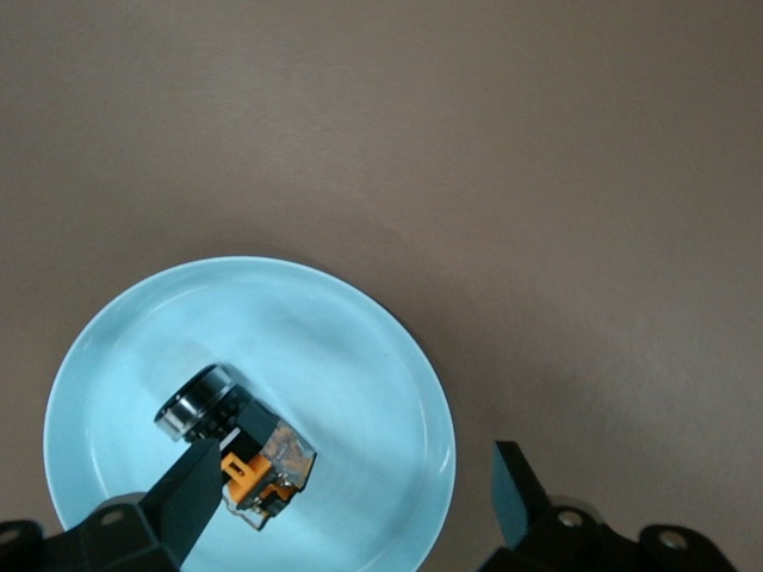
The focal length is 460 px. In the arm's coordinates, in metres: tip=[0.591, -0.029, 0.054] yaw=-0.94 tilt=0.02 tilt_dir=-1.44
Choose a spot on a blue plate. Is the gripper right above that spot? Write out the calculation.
Blue plate: at (322, 354)
Spot straight below the gripper: (361, 408)
Error right in the picture ~ -0.018 m
Error up in the picture ~ 0.027 m
Picture right, in the arm's axes = (cos(yaw), sin(yaw)) = (cos(-0.94), sin(-0.94)) = (0.590, -0.808)
Picture up, in the arm's axes = (-sin(yaw), cos(yaw)) = (0.808, 0.590)
Move = error right * picture right + error up * picture up = -0.018 * (0.590, -0.808) + 0.027 * (0.808, 0.590) = (0.011, 0.030) m
Target = tip + move = (0.591, -0.029) + (0.011, 0.030) = (0.602, 0.001) m
Distance to move = sqrt(0.011**2 + 0.030**2) = 0.032 m
Lined up (within 0.02 m)? 0.032 >= 0.02, so no
